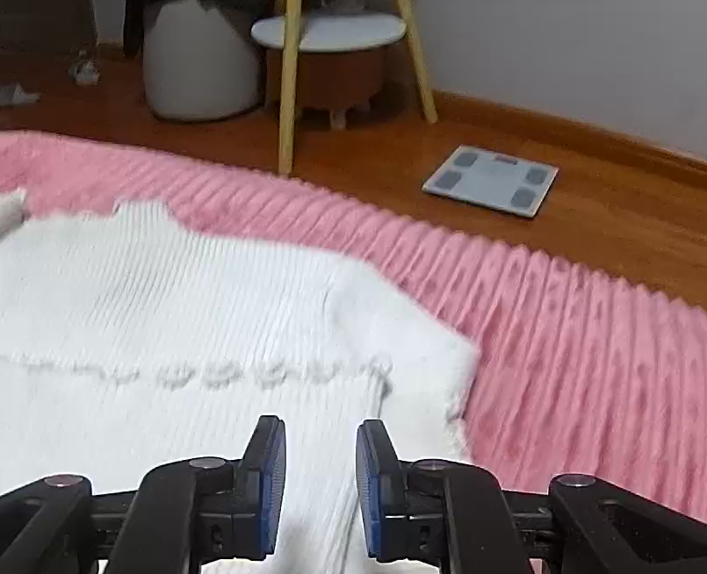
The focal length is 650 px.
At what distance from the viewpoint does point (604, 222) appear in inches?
54.18

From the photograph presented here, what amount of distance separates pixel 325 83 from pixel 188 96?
403 millimetres

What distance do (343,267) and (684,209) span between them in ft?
4.523

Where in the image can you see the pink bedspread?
(661, 391)

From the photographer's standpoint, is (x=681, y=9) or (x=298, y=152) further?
(x=298, y=152)

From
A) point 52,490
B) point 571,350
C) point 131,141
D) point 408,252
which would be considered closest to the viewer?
point 52,490

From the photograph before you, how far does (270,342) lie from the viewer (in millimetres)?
282

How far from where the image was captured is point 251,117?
1.831 metres

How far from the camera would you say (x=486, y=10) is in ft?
5.127

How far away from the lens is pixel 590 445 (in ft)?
0.808

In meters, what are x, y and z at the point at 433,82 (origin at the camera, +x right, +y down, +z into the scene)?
(0.228, -0.573, 1.757)

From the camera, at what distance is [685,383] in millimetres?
272

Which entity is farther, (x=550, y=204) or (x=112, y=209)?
(x=550, y=204)

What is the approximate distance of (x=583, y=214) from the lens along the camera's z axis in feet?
4.602

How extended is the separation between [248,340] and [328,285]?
5.0cm

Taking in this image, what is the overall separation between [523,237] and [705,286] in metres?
0.402

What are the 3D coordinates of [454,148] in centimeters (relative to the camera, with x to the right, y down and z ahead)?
(26.2, -35.5, 164.3)

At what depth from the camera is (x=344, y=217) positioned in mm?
388
